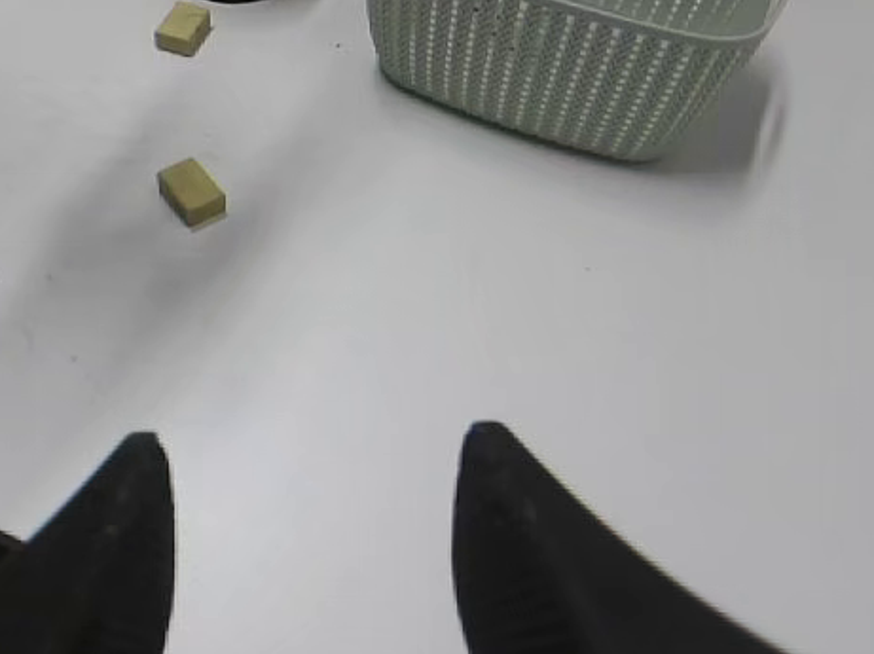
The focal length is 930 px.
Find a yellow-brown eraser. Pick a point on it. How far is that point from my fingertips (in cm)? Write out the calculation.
Where the fingertips would meet: pixel (320, 504), depth ≈ 12.1 cm
Yellow-brown eraser: pixel (192, 192), depth ≈ 44.6 cm
Ahead = object depth - fingertip depth = 44.6 - 12.1 = 32.5 cm
Right of the fingertips ≈ -6.5 cm
Down from the fingertips ≈ -8.1 cm
Total distance = √(ahead² + right² + down²) = √(32.5² + (-6.5)² + (-8.1)²) = 34.1 cm
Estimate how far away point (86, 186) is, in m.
0.458
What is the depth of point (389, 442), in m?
0.376
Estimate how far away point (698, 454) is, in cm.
37.9
